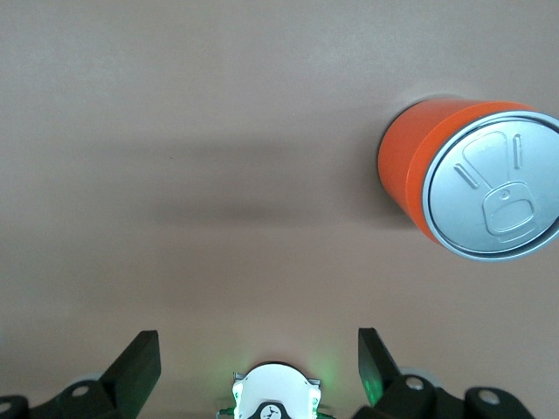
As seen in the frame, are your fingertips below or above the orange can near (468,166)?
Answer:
below
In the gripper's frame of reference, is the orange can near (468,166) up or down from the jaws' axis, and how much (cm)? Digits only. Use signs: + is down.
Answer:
-8.4
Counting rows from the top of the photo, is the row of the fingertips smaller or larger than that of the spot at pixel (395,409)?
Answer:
smaller
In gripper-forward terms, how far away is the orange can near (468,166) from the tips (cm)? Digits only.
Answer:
19.2
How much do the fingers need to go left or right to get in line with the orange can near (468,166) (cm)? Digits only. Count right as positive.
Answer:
20.6
